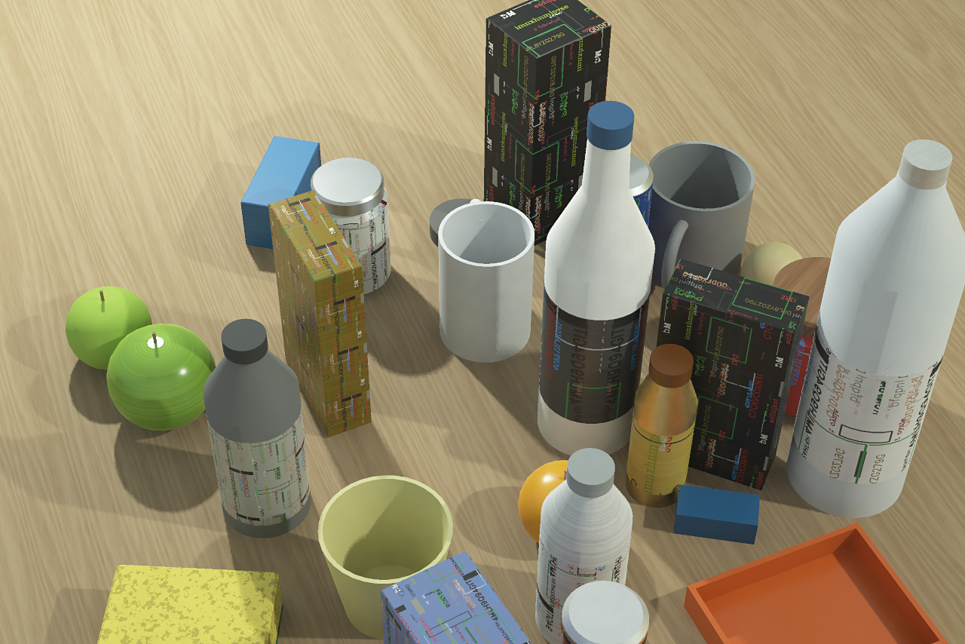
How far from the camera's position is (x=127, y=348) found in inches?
48.29

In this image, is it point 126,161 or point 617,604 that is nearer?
point 617,604

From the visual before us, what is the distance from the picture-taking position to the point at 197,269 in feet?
4.561

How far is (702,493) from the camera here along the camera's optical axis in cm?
119.7

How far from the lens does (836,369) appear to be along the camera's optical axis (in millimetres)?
1119

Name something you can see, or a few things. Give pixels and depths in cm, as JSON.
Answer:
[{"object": "bottle", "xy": [580, 536], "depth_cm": 104.2}]

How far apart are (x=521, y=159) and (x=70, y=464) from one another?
0.436 metres

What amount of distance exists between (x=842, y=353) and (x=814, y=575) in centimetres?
17.3

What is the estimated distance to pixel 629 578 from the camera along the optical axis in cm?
117.1

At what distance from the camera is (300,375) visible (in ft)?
4.211

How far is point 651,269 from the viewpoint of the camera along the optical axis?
1.142 meters

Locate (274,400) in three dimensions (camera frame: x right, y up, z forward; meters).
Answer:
(-0.140, -0.053, 1.106)

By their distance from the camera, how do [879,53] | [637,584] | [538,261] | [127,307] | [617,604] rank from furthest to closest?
[879,53]
[538,261]
[127,307]
[637,584]
[617,604]

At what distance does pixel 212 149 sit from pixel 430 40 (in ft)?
0.853

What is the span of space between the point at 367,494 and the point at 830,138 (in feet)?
2.072

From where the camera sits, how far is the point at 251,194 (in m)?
1.383

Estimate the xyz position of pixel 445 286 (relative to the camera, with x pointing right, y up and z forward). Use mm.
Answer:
(-29, 28, 1280)

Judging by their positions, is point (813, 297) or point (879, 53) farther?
point (879, 53)
